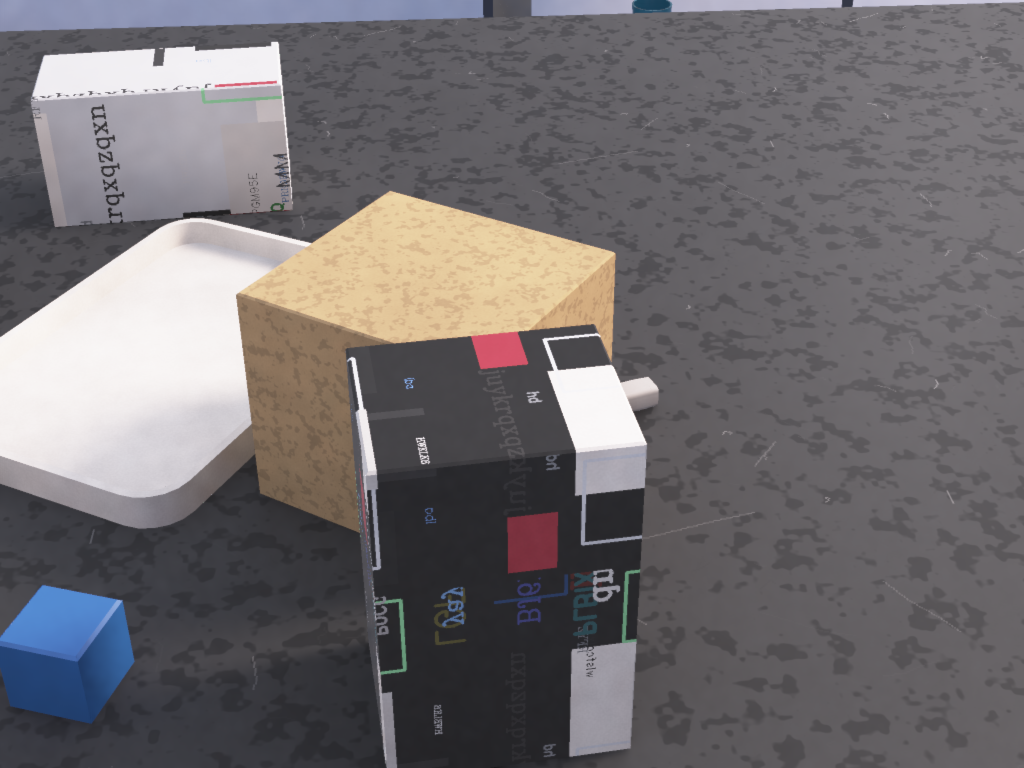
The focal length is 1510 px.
In this image, the depth of the box @ (498,545) is roughly 0.422 m.
From the tray @ (137,378) to the cube @ (65,653) it is 0.202 m.
The estimated depth of the surface at (550,545) from the camera is 0.426 m.
Between the tray @ (137,378) and the cube @ (65,653), the one closer to the camera is the cube.
The surface at (149,358) is at a depth of 0.667 m.
The distance of the box @ (498,545) from the surface at (208,31) is about 0.689 m.
Measured from the camera, the surface at (133,235) sits behind the surface at (495,480) by 0.362 m.
The vector from the surface at (364,334) to the surface at (495,480) has a length of 0.123 m.
